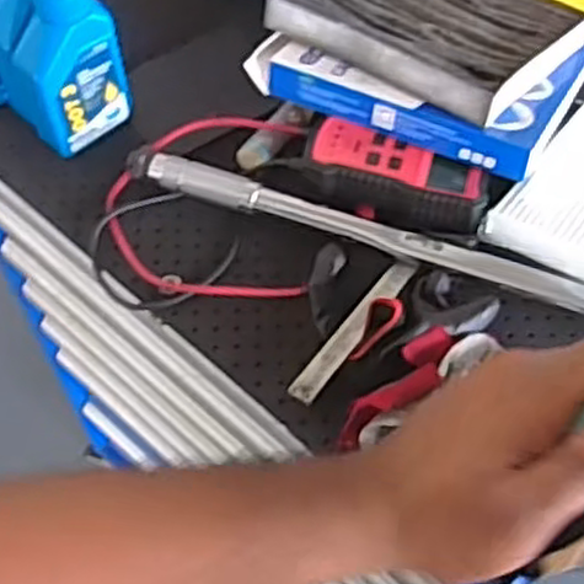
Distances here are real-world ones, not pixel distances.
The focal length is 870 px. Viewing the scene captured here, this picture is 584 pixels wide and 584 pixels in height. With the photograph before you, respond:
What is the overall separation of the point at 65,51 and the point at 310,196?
0.220 meters

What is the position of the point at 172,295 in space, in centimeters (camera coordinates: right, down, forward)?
(-9.1, 0.3, 67.8)

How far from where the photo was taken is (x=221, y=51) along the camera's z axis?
83.8cm

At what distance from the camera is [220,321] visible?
667 mm

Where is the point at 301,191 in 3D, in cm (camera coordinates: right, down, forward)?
(0.9, -8.4, 73.3)

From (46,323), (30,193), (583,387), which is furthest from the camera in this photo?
(46,323)

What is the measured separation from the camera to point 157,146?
2.467ft

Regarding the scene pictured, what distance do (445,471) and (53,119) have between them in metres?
0.514

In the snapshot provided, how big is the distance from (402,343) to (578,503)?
1.043 ft

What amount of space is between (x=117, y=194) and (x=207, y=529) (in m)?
0.450

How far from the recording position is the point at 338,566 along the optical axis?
0.331 meters

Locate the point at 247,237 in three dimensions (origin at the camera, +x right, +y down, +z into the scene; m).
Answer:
(-0.035, -0.043, 0.703)

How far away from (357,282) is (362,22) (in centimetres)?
21.3

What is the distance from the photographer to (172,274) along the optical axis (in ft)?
2.247

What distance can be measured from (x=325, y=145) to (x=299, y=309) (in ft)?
0.448

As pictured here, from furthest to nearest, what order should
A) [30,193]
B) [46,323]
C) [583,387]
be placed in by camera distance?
[46,323]
[30,193]
[583,387]

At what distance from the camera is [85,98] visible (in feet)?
2.425

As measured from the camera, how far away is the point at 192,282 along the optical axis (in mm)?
683

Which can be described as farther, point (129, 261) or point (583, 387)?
point (129, 261)

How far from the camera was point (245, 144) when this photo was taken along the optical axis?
2.482ft

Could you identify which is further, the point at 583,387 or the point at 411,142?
the point at 411,142

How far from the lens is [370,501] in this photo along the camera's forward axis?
0.334 m
